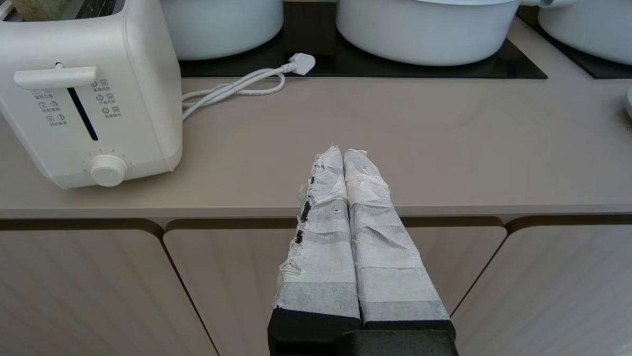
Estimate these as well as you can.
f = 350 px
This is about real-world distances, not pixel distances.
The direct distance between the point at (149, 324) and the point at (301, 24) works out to 24.0 inches.
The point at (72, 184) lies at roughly 13.5 inches from the camera.
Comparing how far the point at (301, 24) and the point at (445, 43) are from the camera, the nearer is the point at (445, 43).
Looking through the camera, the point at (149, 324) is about 22.1 inches away.
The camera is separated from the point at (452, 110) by 19.8 inches.
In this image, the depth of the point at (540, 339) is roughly 25.9 inches.
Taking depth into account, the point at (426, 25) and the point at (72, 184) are 20.3 inches apart.
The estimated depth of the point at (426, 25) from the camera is 21.0 inches.
